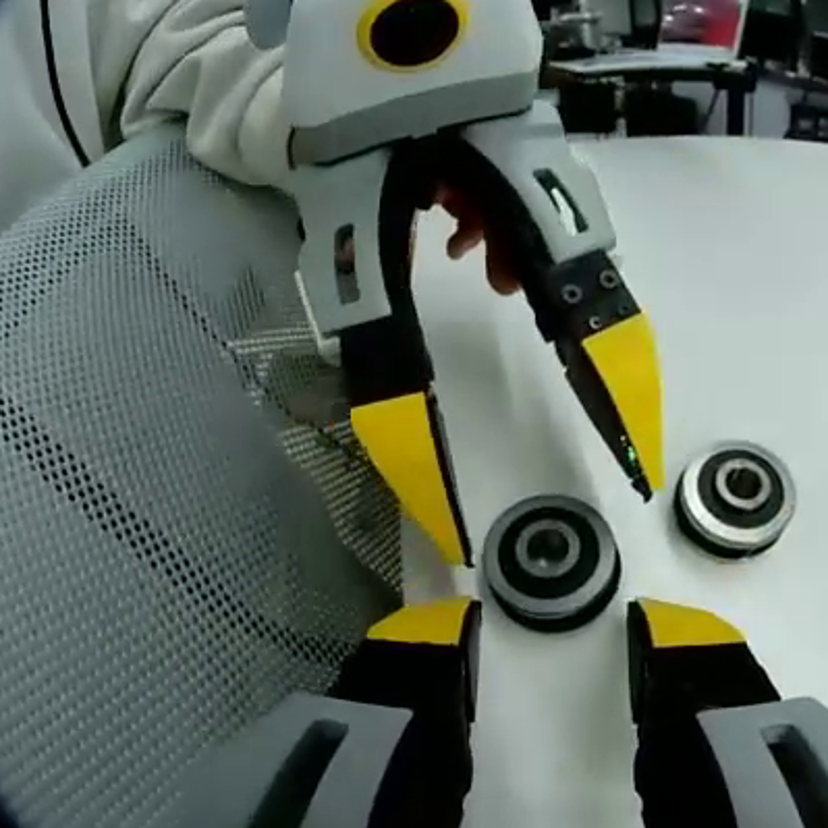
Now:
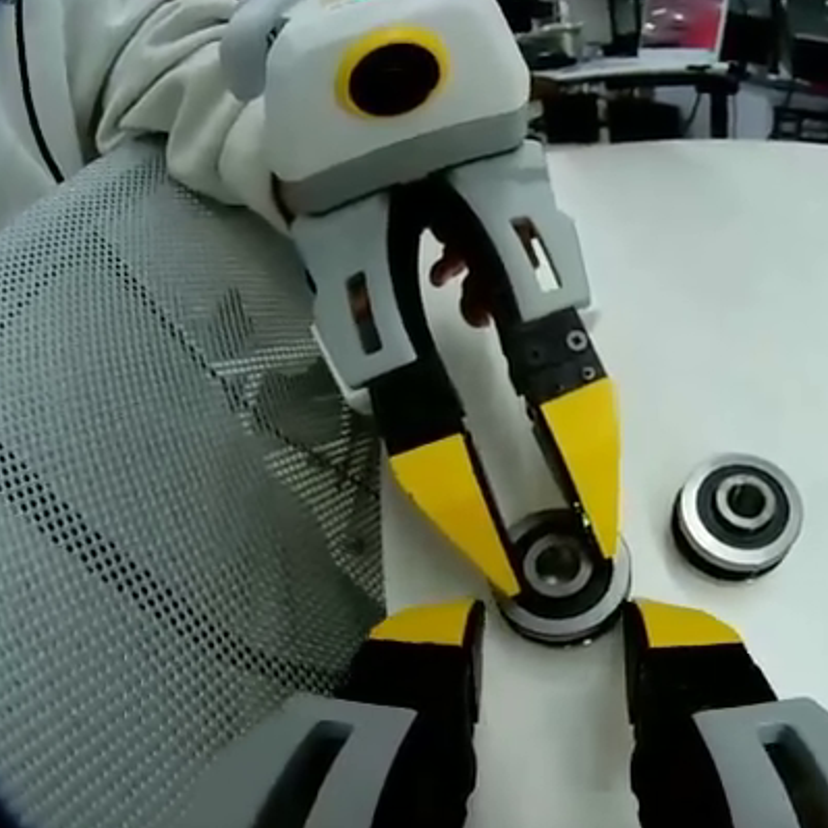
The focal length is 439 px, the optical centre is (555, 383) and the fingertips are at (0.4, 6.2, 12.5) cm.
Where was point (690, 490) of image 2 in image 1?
[692, 470]
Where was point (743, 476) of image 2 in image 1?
[742, 460]
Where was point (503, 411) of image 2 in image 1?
[508, 397]
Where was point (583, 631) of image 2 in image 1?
[576, 609]
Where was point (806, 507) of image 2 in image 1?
[799, 492]
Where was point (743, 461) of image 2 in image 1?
[742, 447]
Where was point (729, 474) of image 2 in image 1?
[728, 458]
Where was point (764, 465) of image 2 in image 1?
[761, 452]
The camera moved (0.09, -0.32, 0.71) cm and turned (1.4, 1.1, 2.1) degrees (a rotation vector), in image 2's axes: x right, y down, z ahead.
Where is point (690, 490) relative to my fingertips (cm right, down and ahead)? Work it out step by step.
Same point in image 1: (692, 470)
Lens distortion: too large to triangulate
Depth by eye ≈ 13.3 cm
Right of the camera ≈ 4.3 cm
Down from the camera ≈ 3.4 cm
Offset = (right, down, depth) − fingertips = (4.3, 3.4, 13.3) − (0.4, 6.2, 12.5) = (3.9, -2.8, 0.8) cm
Between the fingers? no
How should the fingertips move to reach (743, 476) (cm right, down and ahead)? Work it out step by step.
Same point in image 1: (742, 460)
Lens distortion: too large to triangulate
Depth by eye ≈ 13.1 cm
Right of the camera ≈ 6.1 cm
Down from the camera ≈ 3.0 cm
Offset = (right, down, depth) − fingertips = (6.1, 3.0, 13.1) − (0.4, 6.2, 12.5) = (5.7, -3.2, 0.6) cm
Between the fingers? no
